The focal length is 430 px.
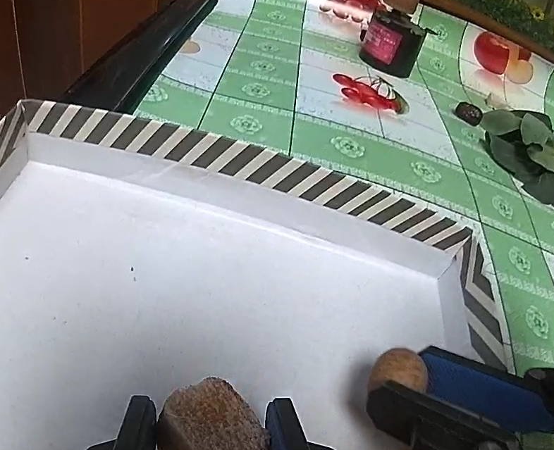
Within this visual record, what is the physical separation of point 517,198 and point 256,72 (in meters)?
0.23

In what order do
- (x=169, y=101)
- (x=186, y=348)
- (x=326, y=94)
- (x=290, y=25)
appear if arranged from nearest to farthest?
1. (x=186, y=348)
2. (x=169, y=101)
3. (x=326, y=94)
4. (x=290, y=25)

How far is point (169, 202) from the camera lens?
0.651ft

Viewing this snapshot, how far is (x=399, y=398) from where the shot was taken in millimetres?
124

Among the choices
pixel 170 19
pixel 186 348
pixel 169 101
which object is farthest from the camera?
pixel 170 19

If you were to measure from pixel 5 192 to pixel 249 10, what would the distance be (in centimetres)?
39.0

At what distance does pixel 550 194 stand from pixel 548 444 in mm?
236

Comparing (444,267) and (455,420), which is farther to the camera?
(444,267)

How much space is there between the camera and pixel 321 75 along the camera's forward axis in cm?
37.2

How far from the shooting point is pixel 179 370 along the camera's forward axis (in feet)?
0.47

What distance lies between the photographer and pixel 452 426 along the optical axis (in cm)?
10.9

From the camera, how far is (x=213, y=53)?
35.5 cm

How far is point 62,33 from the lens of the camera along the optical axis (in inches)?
43.86

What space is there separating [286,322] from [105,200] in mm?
98

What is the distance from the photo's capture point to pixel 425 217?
20.0 cm

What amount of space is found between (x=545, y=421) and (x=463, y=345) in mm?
65

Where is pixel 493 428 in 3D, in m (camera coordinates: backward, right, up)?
(-0.104, 0.065, -0.054)

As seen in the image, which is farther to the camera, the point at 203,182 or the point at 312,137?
the point at 312,137

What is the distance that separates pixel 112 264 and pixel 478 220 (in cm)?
23.5

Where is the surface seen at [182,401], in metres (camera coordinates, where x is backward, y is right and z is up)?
(-0.107, -0.025, -0.047)

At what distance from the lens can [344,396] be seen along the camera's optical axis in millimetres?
157

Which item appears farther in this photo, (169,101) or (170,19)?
(170,19)

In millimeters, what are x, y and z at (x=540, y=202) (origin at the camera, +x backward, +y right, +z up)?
(-329, 230, 30)
